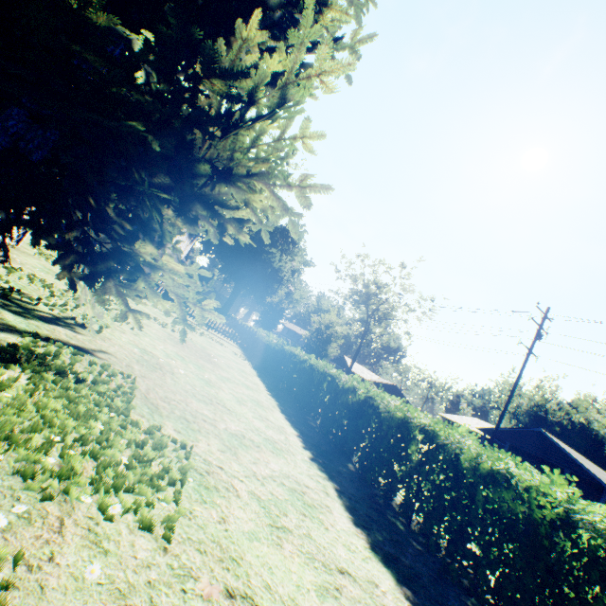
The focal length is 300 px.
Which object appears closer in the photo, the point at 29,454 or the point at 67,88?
the point at 29,454

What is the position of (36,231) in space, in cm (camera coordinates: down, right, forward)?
(-100, -373, 424)

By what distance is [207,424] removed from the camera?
14.7ft

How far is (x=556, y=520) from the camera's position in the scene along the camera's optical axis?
3553 mm

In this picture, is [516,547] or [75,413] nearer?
[75,413]

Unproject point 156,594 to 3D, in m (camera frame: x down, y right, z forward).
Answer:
(1.62, -0.81, 1.69)

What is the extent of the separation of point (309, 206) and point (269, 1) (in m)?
2.58

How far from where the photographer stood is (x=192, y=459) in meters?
3.28

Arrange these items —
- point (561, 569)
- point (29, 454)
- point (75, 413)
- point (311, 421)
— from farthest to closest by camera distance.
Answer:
point (311, 421) > point (561, 569) > point (75, 413) > point (29, 454)

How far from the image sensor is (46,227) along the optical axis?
15.0 ft

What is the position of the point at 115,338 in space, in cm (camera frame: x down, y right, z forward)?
(71, -377, 607)

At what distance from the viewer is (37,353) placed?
3.56m

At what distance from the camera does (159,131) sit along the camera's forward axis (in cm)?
381

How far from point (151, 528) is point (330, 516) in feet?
8.32

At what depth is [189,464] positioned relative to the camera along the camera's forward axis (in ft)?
9.75

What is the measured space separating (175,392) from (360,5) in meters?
7.61

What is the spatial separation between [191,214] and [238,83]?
176 cm

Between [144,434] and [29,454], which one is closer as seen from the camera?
[29,454]

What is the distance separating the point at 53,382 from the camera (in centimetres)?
317

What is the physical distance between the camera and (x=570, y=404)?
56188mm

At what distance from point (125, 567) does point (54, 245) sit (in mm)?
4458

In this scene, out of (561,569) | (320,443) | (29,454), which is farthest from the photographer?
(320,443)

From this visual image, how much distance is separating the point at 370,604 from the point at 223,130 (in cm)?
537
